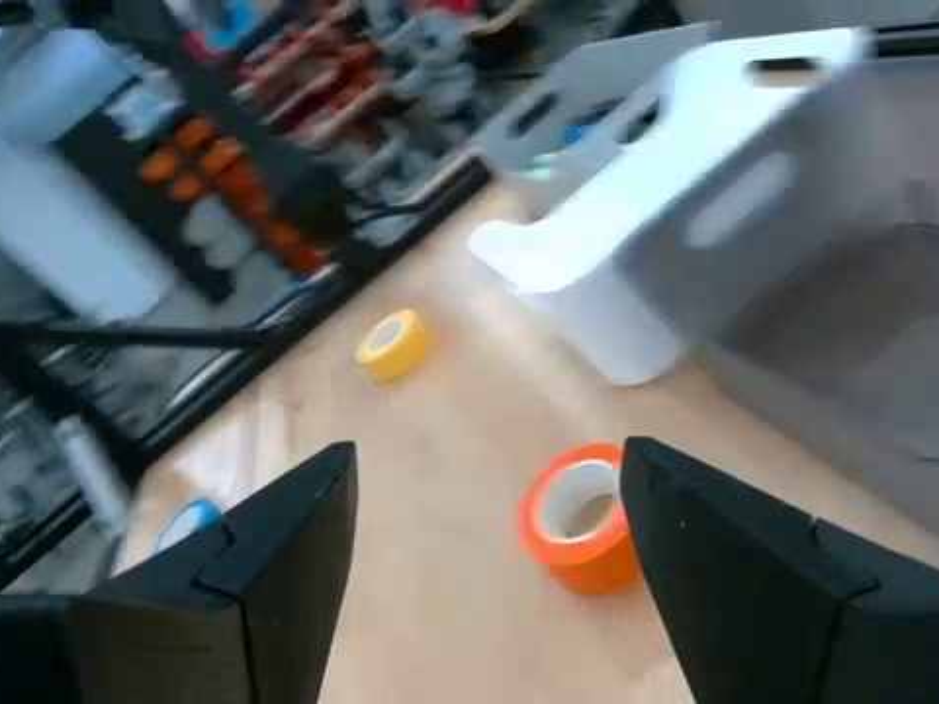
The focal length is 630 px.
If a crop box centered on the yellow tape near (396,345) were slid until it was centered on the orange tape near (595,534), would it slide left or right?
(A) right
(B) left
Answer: A
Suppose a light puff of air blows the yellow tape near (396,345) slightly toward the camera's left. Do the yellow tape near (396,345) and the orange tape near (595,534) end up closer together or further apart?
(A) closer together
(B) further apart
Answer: B
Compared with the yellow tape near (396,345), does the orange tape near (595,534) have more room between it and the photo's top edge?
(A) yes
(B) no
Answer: A
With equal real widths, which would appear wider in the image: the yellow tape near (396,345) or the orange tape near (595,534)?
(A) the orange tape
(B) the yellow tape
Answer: A
